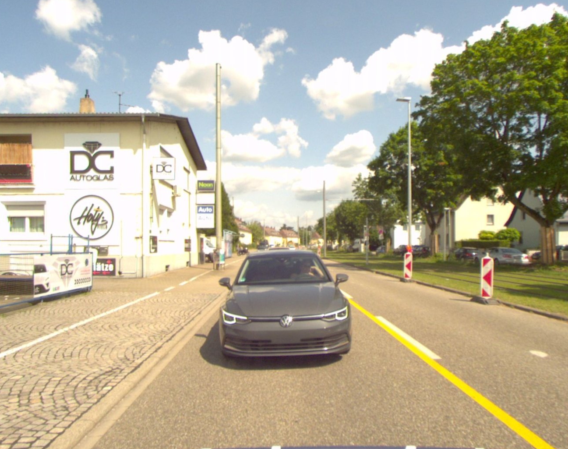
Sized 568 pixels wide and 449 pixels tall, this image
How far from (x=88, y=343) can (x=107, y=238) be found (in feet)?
39.9

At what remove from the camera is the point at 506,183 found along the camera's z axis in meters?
23.3

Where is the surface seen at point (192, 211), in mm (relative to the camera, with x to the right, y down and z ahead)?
(-6190, -845, 26838)

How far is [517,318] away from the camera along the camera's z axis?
29.5 feet

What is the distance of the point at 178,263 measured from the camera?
22838 mm

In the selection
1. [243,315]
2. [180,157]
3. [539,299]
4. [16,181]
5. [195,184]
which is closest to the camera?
[243,315]

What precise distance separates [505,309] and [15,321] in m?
11.3

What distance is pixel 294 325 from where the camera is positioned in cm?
474

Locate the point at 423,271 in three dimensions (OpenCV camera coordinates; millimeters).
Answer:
(8487, 2895, 24348)

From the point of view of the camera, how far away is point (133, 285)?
1554 centimetres

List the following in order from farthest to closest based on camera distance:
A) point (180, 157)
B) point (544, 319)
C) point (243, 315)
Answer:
point (180, 157), point (544, 319), point (243, 315)

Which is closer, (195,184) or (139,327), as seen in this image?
(139,327)

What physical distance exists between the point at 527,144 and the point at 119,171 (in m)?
26.9

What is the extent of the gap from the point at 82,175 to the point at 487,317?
16.8 meters

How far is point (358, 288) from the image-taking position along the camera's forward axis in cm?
1468

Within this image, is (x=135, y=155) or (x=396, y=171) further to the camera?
(x=396, y=171)

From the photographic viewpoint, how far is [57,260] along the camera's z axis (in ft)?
40.8

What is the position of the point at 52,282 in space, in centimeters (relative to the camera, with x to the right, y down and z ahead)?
(-605, 154, 1022)

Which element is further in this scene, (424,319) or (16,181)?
(16,181)

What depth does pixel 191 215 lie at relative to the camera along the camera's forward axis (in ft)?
86.4

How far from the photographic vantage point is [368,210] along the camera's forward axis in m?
70.1

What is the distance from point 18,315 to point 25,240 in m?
10.4

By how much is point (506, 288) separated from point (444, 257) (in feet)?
79.6
